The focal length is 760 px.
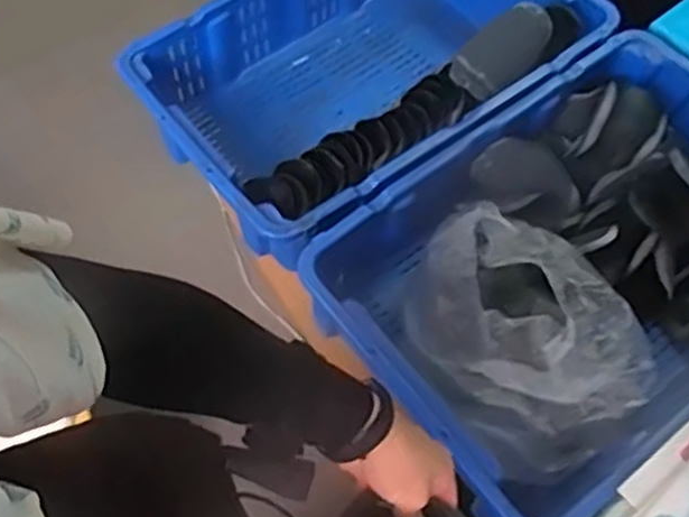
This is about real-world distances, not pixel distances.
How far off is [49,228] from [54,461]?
0.277 m

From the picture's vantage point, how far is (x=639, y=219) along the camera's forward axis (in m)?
1.125

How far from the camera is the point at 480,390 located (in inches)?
38.55

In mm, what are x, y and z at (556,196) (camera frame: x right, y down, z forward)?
(293, -89, 1115)

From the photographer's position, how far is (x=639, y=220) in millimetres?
1126

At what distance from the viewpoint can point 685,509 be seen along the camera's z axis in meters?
0.860

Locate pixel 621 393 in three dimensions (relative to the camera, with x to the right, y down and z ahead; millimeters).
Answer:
(332, 162, 990)

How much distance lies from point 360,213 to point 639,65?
51.4cm

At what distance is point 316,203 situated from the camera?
3.334 ft

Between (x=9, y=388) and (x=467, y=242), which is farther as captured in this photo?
(x=467, y=242)

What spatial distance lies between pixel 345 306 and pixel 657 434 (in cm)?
37.7

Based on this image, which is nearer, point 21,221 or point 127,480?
point 21,221

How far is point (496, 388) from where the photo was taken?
98.8 cm

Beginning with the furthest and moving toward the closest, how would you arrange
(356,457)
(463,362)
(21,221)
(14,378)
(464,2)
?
1. (464,2)
2. (463,362)
3. (356,457)
4. (21,221)
5. (14,378)

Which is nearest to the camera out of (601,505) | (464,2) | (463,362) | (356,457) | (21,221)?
(21,221)

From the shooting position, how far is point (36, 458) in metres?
0.564

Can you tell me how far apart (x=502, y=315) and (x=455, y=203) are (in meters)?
0.219

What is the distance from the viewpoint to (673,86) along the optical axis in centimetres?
119.8

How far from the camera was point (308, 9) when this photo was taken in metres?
1.342

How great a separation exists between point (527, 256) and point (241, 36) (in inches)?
23.75

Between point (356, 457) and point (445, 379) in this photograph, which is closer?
point (356, 457)

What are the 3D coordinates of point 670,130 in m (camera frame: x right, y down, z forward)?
(0.482, -0.194, 1.200)

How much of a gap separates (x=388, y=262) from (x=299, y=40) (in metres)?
0.462
